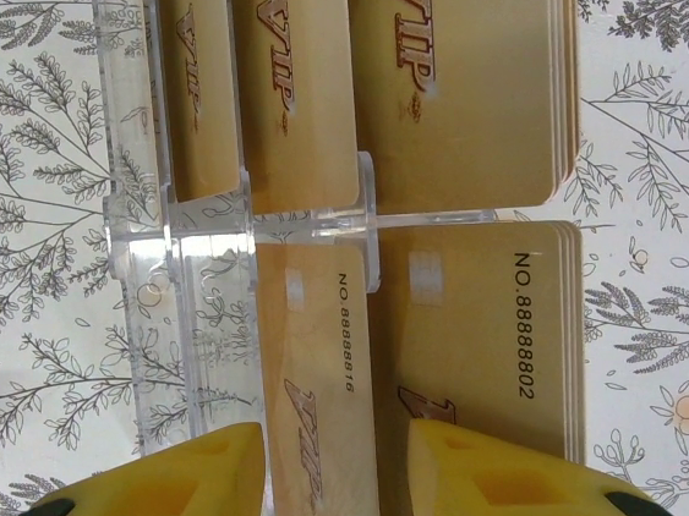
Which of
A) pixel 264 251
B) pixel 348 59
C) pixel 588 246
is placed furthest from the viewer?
pixel 588 246

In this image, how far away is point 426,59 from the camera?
3.48 inches

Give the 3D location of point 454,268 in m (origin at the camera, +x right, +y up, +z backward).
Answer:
(0.020, -0.002, -0.089)

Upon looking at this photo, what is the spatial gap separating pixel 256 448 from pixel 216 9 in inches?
3.82

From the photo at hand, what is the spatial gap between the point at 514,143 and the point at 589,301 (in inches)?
5.60

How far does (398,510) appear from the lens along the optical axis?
10.5 centimetres

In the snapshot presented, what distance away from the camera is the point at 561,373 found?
0.247 feet

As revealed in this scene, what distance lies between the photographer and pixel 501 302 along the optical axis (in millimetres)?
82

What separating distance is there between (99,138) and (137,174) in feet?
0.062

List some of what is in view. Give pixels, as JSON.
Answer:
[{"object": "clear acrylic rack", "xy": [180, 251]}]

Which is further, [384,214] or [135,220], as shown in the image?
[135,220]

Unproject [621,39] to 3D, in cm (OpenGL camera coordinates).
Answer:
(10.8, 8.5, -18.8)

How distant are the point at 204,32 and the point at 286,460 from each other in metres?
0.111

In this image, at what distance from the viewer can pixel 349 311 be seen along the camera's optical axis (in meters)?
0.094

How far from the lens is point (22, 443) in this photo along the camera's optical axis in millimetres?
179

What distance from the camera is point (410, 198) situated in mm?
95

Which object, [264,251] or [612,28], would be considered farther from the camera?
[612,28]

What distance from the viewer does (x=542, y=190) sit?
0.246 ft
